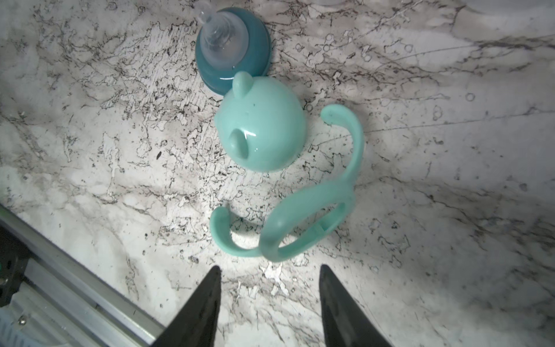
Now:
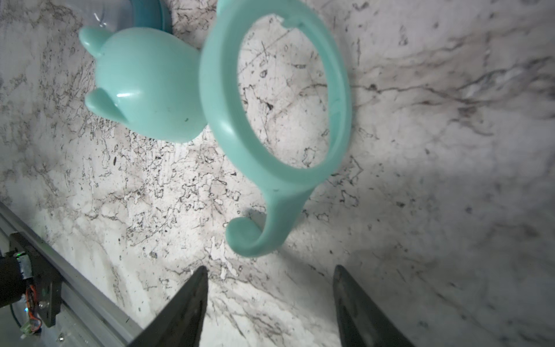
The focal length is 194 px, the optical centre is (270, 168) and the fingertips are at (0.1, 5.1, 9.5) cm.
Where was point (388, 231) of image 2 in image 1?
[416, 288]
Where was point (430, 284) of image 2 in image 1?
[432, 323]
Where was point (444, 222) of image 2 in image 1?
[449, 290]
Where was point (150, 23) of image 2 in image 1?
[260, 57]
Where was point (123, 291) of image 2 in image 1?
[141, 285]
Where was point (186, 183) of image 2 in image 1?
[252, 208]
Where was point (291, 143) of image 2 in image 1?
[363, 210]
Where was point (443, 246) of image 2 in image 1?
[445, 304]
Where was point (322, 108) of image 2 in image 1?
[394, 195]
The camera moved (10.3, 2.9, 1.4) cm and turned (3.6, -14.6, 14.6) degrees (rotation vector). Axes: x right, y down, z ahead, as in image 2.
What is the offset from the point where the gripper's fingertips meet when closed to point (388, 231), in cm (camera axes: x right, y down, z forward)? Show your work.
In image 1: (416, 288)
Lens distortion: small
Without the rotation = (416, 288) rotated by (-3.6, 14.6, -14.6) degrees = (567, 284)
Parallax in x = 567 − 388 = 179 px
Pixels from centre = 567 − 270 = 297 px
Depth = (focal length × move right − pixels from centre × move ahead) / parallax = (194 × 10.3 − 297 × 1.4) / 179 = (1998.2 − 415.8) / 179 = 1582.4 / 179 = 8.8 cm
Right of the camera ≈ 5.4 cm
Down from the camera ≈ 2.7 cm
Offset = (right, down, depth) − fingertips = (5.4, 2.7, 8.8) − (0.1, 5.1, 9.5) = (5.3, -2.4, -0.7) cm
Between the fingers? no
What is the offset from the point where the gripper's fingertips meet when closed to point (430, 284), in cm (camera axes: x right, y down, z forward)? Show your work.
In image 1: (432, 323)
Lens distortion: small
Without the rotation = (432, 323) rotated by (-3.6, 14.6, -14.6) degrees = (616, 333)
Parallax in x = 616 − 430 = 186 px
Pixels from centre = 616 − 270 = 346 px
Depth = (focal length × move right − pixels from centre × move ahead) / parallax = (194 × 10.3 − 346 × 1.4) / 186 = (1998.2 − 484.4) / 186 = 1513.8 / 186 = 8.1 cm
Right of the camera ≈ 6.7 cm
Down from the camera ≈ 4.5 cm
Offset = (right, down, depth) − fingertips = (6.7, 4.5, 8.1) − (0.1, 5.1, 9.5) = (6.6, -0.6, -1.4) cm
Between the fingers? no
